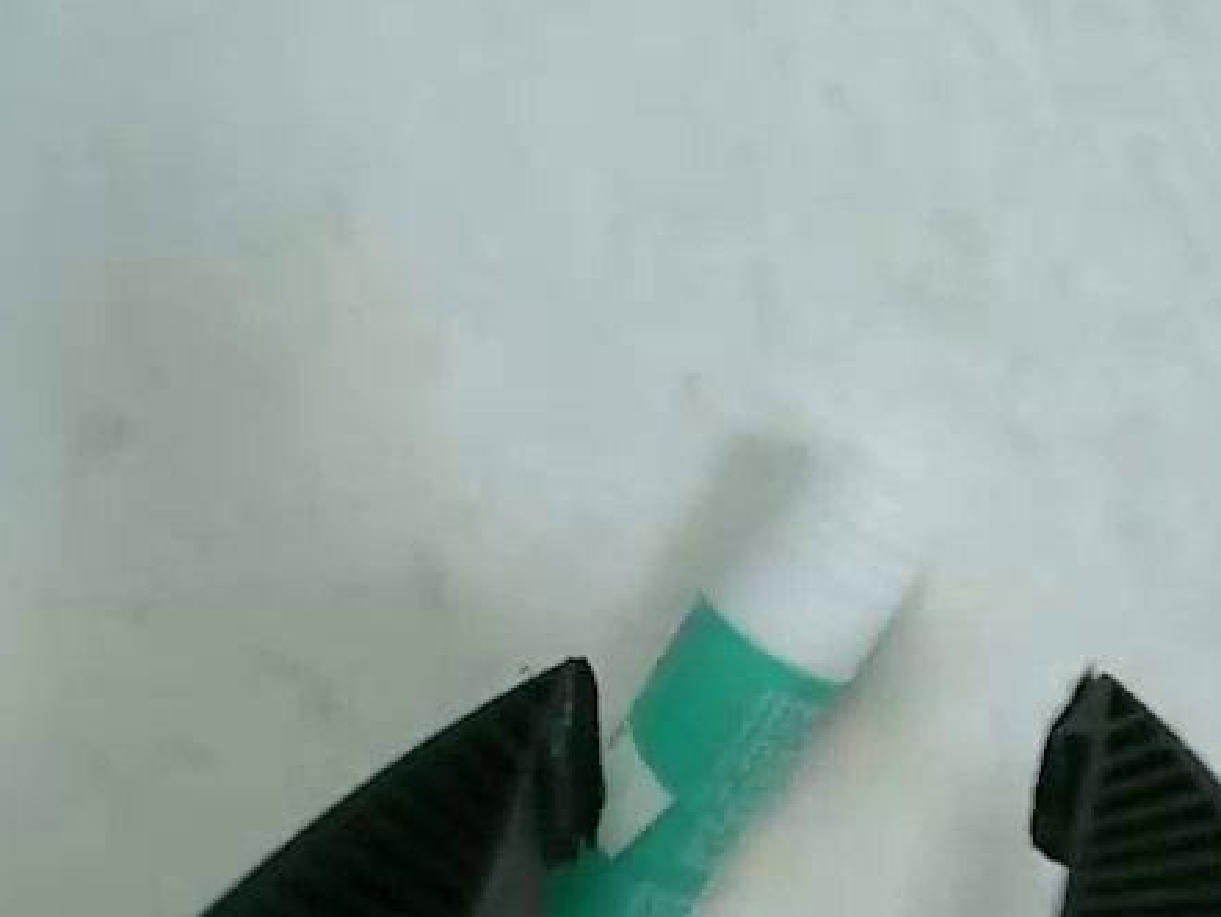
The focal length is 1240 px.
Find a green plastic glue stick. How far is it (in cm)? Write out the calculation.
Position in the image: (796, 611)
Opposite edges: (645, 690), (784, 781)
Span in pixels = sqrt((784 - 645)**2 + (781 - 690)**2) = 166 px
Physical span ~ 2.0 cm
Distance from the camera = focal length * physical span / span in pixels = 1240 * 2.0 / 166 = 14.9 cm
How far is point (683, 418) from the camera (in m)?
0.168
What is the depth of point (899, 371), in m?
0.162
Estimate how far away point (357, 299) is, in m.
0.179
